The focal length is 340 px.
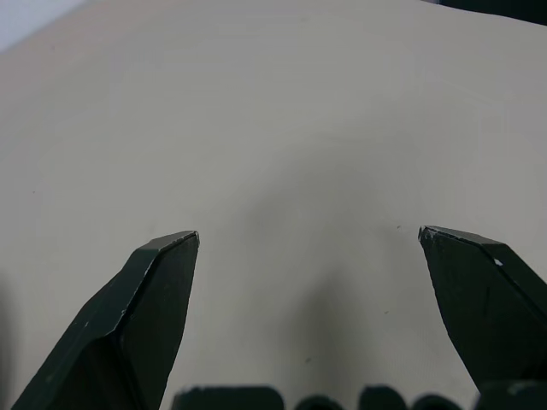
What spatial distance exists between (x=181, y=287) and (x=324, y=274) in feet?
0.230

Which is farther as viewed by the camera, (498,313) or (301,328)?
(301,328)

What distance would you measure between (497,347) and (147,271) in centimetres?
7.5

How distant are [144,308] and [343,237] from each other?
100 millimetres

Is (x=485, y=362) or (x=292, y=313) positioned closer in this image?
(x=485, y=362)

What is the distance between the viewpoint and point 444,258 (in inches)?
3.55

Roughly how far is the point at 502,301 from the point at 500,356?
1.2cm

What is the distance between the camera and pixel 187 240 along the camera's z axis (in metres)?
0.096

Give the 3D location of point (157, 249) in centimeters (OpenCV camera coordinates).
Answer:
(-2.5, 1.0, 7.7)

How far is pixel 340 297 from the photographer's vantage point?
0.437 ft

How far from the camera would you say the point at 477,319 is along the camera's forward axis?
0.249ft

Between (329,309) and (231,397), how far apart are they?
0.088 meters

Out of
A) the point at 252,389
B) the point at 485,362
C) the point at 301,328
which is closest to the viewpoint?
the point at 252,389

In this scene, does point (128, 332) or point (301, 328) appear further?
point (301, 328)

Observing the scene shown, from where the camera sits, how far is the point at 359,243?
0.143 m

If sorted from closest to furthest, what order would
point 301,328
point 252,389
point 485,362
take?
point 252,389 < point 485,362 < point 301,328

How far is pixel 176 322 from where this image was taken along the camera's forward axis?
83mm

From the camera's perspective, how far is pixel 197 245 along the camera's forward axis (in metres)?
0.104

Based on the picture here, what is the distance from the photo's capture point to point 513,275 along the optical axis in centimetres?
6.7

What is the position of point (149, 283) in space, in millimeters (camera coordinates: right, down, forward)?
(-24, 16, 68)

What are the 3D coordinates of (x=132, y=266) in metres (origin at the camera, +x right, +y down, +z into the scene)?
(-0.029, 0.013, 0.071)

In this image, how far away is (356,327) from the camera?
0.408 ft
